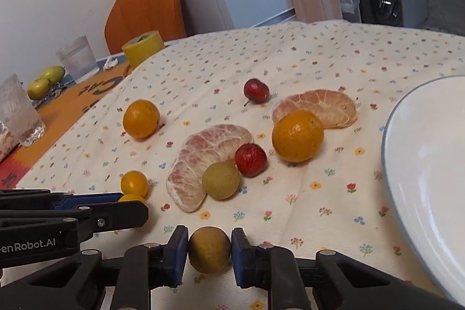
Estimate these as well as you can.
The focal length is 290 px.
Q1. Checking: how far is the red fruit at <251, 158> from my camera right now (centimetres)? Format: JSON
A1. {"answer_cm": 20.5}

Q2. Which of the peeled pomelo wedge at <214, 144> and the orange at <297, 135> is at the front, depth-wise? Format: JSON
A2. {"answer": "orange"}

Q3. Give the depth of the white plate at <446, 134> relative to the camera. [centimetres] Format: JSON
A3. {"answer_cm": 15.2}

Q4. What does the orange at <297, 135> measure across (centimetres)? Format: JSON
A4. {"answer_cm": 3.9}

Q5. What's the red fruit at <251, 158>'s width (centimetres)? Format: JSON
A5. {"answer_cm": 2.3}

